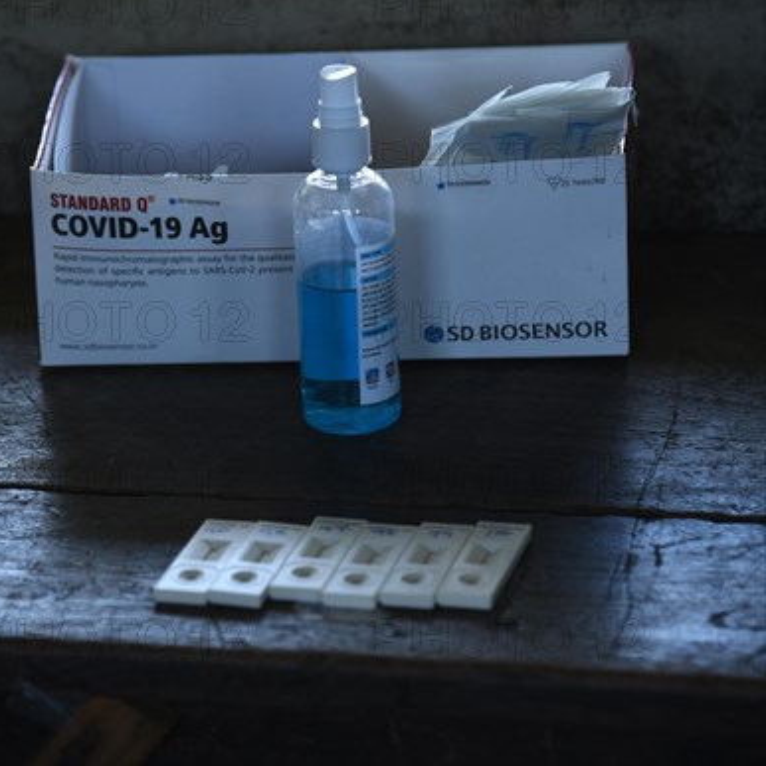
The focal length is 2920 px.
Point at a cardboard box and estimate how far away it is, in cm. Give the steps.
Pixel: (234, 175)
Edges: (32, 204), (620, 216)
Apparent size = √((620 − 32)² + (216 − 204)²) = 588 px
Real size ≈ 23.0 cm
Distance from the camera = focal length × real size ÷ apparent size = 2920 × 23.0 ÷ 588 = 114.2 cm
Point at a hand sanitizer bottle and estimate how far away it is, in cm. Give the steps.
Pixel: (345, 272)
Edges: (337, 66), (353, 434)
Apparent size = √((353 − 337)² + (434 − 66)²) = 368 px
Real size ≈ 13.6 cm
Distance from the camera = focal length × real size ÷ apparent size = 2920 × 13.6 ÷ 368 = 107.9 cm
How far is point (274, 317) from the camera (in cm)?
114.8
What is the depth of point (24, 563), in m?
1.011
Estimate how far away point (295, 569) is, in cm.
98.8
